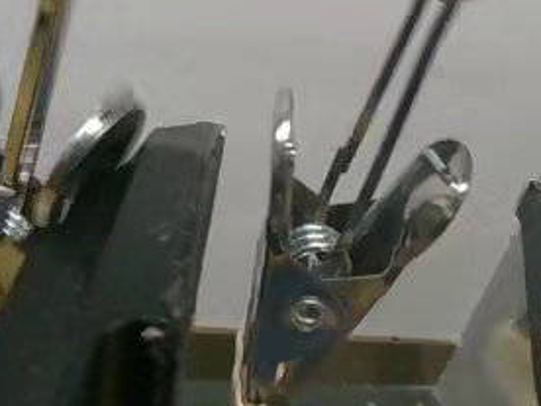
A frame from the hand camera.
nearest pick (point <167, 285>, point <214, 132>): point <167, 285>
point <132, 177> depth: 8 centimeters
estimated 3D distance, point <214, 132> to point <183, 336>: 4 centimeters
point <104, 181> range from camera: 9 centimeters
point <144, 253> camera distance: 7 centimeters
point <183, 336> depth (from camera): 7 centimeters
